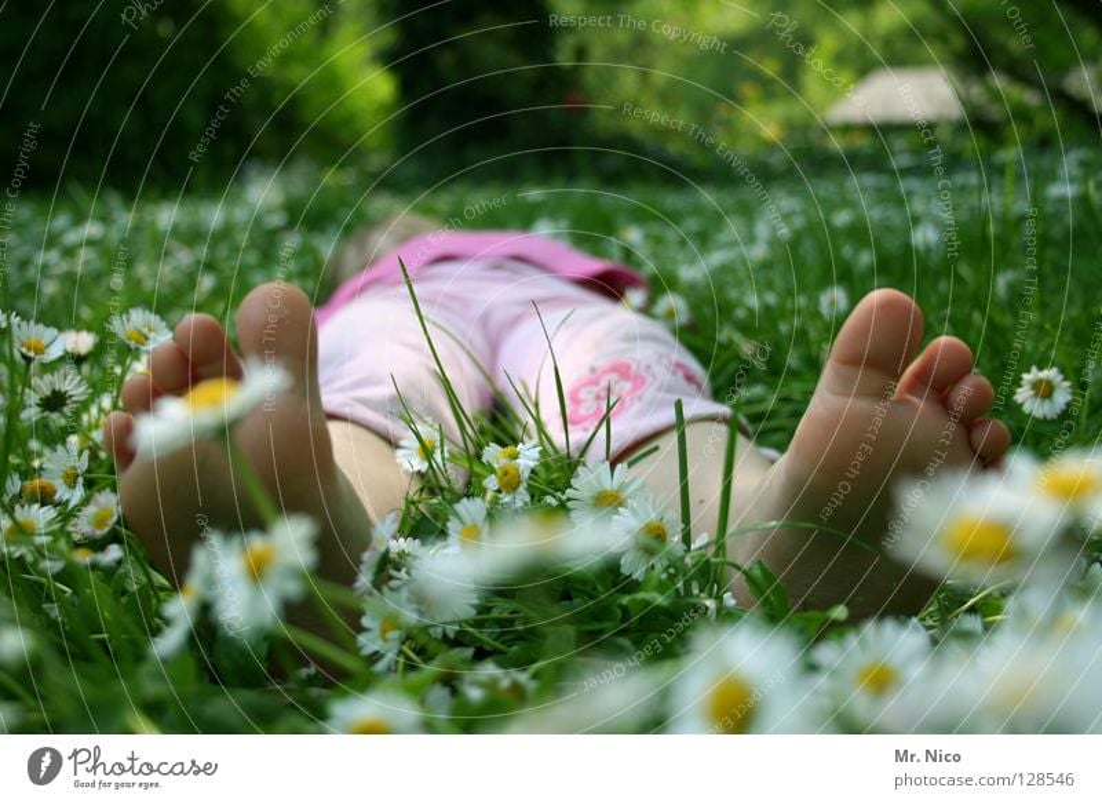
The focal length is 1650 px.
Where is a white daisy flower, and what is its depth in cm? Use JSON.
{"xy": [975, 529], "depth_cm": 21.1}
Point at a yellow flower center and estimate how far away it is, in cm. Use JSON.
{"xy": [981, 540], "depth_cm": 21.1}
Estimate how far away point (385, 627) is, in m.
0.208
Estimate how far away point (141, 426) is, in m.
0.232
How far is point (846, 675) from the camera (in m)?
0.193
